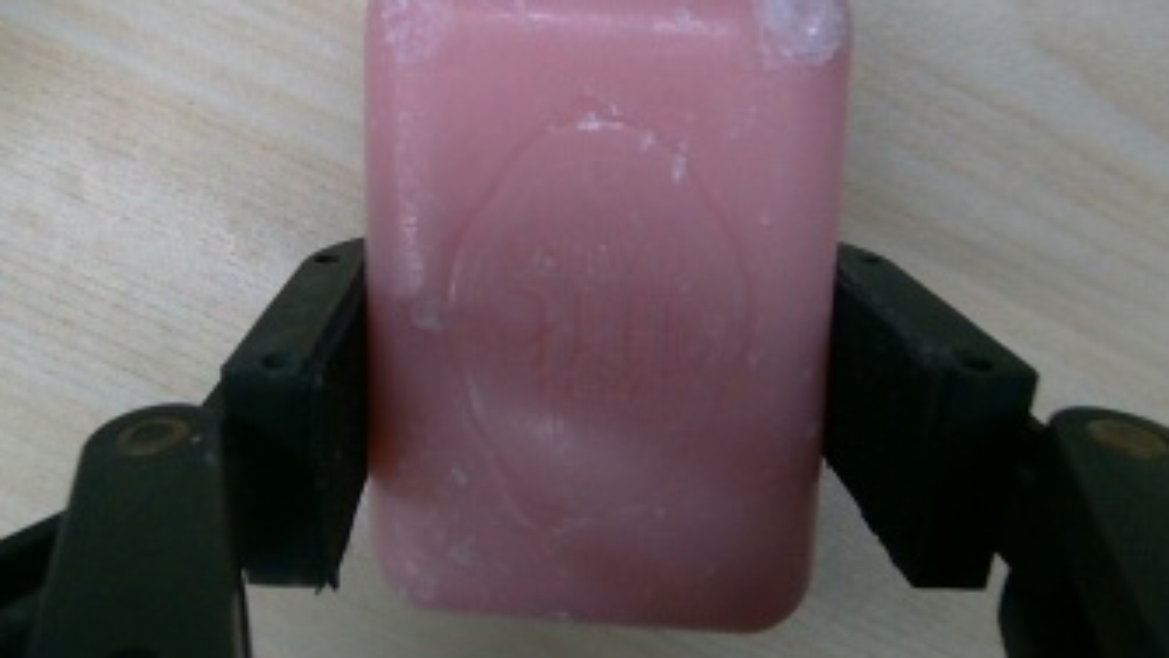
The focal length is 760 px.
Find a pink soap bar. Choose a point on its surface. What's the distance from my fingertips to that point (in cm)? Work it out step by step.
Where the fingertips would meet: at (580, 288), depth ≈ 11.2 cm
Pink soap bar: at (607, 92), depth ≈ 7.4 cm
Ahead = object depth − fingertip depth = 7.4 − 11.2 = -3.8 cm
Right of the fingertips ≈ 0.0 cm
Down from the fingertips ≈ -2.1 cm
Straight-line distance = √(ahead² + right² + down²) = √((-3.8)² + 0.0² + (-2.1)²) = 4.3 cm
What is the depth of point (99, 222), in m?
0.12
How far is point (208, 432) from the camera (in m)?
0.07
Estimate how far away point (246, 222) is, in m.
0.12
